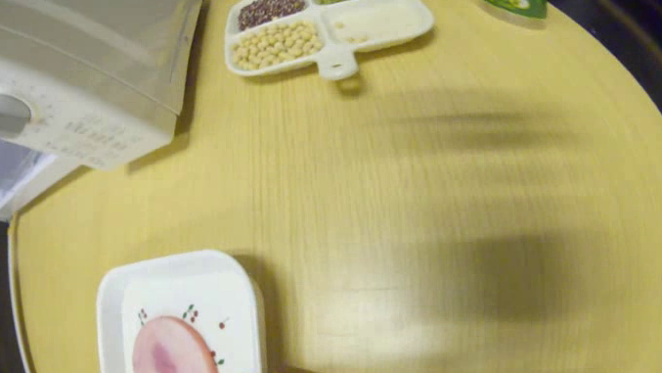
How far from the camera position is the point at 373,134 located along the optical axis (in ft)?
0.580

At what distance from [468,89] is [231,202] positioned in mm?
170

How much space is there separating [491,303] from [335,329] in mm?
79

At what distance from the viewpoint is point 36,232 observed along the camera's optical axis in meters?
0.270

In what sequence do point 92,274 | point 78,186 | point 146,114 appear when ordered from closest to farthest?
point 146,114
point 92,274
point 78,186

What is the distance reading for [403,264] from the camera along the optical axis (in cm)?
14.3

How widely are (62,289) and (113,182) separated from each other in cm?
14.6

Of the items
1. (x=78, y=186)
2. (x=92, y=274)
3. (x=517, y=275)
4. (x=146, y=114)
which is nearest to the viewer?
(x=517, y=275)

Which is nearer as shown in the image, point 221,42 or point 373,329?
point 373,329

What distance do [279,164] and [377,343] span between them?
0.124m

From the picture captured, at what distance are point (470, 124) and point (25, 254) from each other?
20.47 inches

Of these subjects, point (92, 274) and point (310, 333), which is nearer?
point (310, 333)

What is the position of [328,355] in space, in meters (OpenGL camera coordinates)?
(0.002, -0.092, -0.133)

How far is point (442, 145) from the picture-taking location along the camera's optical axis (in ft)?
0.535

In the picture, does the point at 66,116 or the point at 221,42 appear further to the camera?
the point at 221,42

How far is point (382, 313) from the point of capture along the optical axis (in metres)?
0.136

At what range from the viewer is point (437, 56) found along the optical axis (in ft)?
0.623

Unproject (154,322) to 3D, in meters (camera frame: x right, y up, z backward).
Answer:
(-0.108, -0.093, -0.153)

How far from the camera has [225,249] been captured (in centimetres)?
17.4

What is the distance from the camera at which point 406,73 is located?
189 millimetres

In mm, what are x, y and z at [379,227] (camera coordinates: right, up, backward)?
(25, -22, -154)

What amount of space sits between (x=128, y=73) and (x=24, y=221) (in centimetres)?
36.3

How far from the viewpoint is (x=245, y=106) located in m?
0.215
